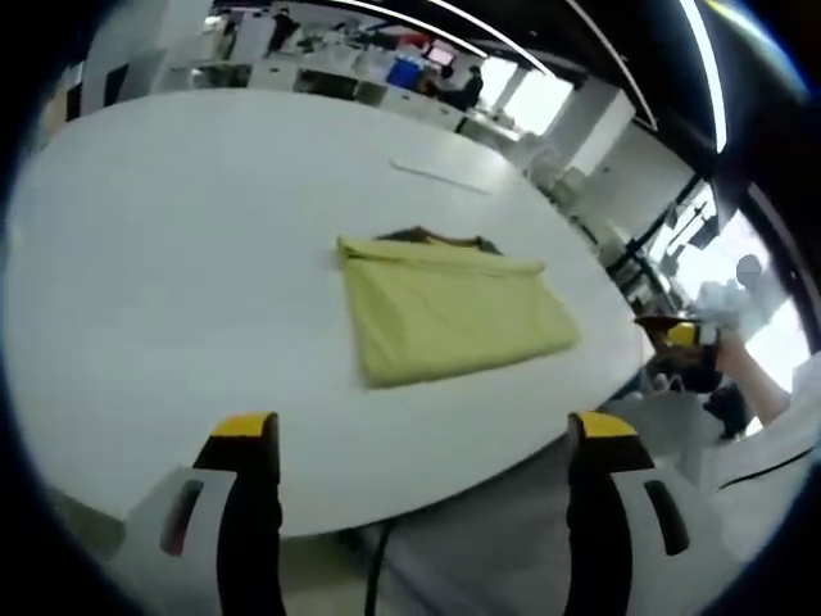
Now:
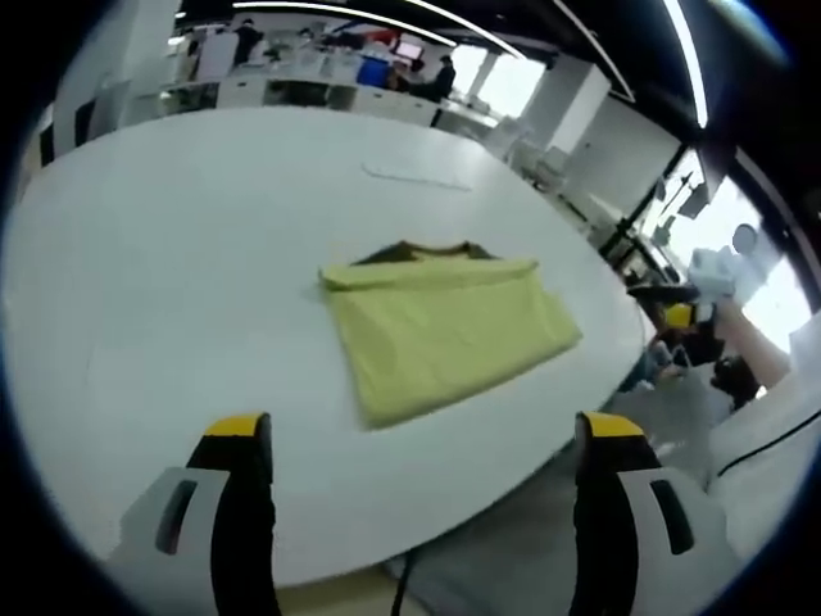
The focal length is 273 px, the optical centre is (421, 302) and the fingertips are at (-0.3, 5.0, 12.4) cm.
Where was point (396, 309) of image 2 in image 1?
[407, 284]
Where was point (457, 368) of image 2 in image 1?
[460, 347]
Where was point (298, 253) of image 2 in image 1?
[318, 222]
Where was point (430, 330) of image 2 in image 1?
[437, 308]
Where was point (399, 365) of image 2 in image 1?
[405, 334]
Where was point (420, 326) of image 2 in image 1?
[428, 303]
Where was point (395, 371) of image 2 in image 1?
[401, 339]
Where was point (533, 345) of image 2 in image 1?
[533, 339]
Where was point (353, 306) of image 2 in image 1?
[367, 275]
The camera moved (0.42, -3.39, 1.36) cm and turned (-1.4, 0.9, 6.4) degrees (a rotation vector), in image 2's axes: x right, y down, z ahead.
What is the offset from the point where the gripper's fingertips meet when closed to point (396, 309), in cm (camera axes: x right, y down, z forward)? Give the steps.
Same point in image 1: (407, 284)
Lens distortion: small
Without the rotation = (407, 284) rotated by (1.4, -0.9, -6.4) degrees = (400, 279)
Parallax in y = 279 - 309 = -30 px
Pixels from centre = 279 - 302 = -23 px
Depth = (focal length · move down - pixels from centre · move ahead) / parallax = (273 · (-3.39) - (-23) · 1.36) / (-30) = (-925.47 - (-31.28)) / (-30) = -894.19 / (-30) = 29.8 cm
Right of the camera = (x - centre x) · depth / focal length = (396 - 421) · 29.8 / 273 = -2.7 cm
Down from the camera = (y - centre y) · depth / focal length = (309 - 302) · 29.8 / 273 = 0.8 cm
From the fingertips = (right, down, depth) - fingertips = (-2.7, 0.8, 29.8) - (-0.3, 5.0, 12.4) = (-2.4, -4.2, 17.4) cm
If I closed now, would that point be between the fingertips? no
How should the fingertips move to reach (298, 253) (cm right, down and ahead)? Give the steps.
Same point in image 1: (318, 222)
Lens distortion: small
Without the rotation = (318, 222) rotated by (1.4, -0.9, -6.4) degrees = (304, 227)
Parallax in y = 227 - 253 = -26 px
Pixels from centre = 227 - 302 = -75 px
Depth = (focal length · move down - pixels from centre · move ahead) / parallax = (273 · (-3.39) - (-75) · 1.36) / (-26) = (-925.47 - (-102)) / (-26) = -823.47 / (-26) = 31.7 cm
Right of the camera ≈ -15.6 cm
Down from the camera ≈ -6.2 cm
From the fingertips = (right, down, depth) - fingertips = (-15.6, -6.2, 31.7) - (-0.3, 5.0, 12.4) = (-15.3, -11.2, 19.3) cm
If I closed now, would that point be between the fingertips? no
